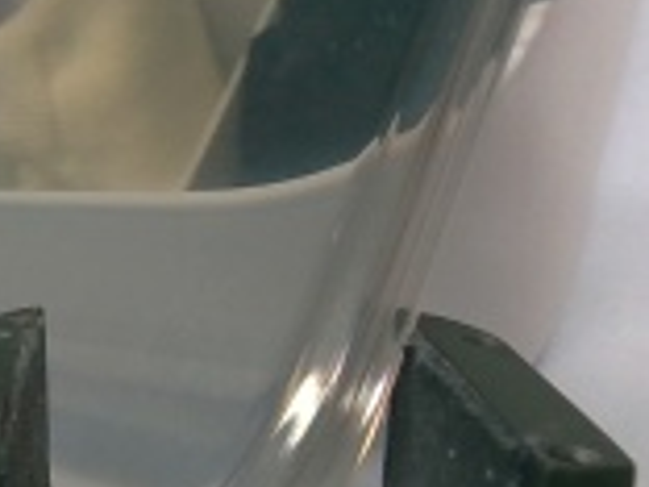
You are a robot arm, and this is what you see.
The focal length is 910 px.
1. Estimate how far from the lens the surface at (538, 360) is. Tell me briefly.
18.7cm from the camera.
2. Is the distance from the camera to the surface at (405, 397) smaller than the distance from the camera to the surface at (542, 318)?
yep
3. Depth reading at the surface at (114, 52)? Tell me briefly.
It's 17.9cm away.
